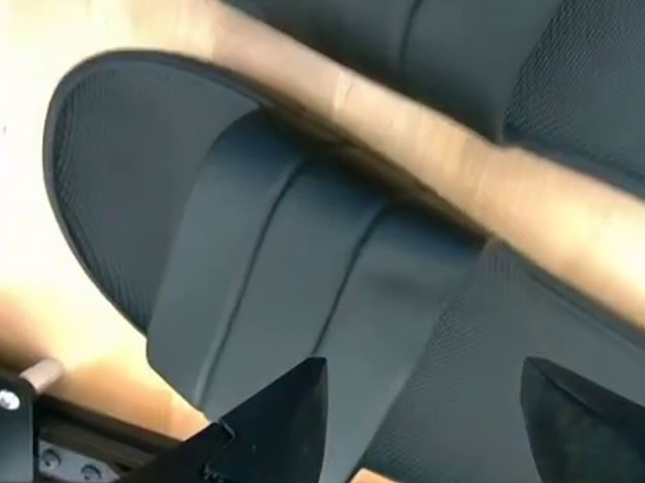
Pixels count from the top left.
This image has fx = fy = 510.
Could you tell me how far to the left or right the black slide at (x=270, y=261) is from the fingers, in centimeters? Left by 3.3 centimeters.
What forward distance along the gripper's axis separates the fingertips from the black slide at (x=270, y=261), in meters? 0.023 meters.
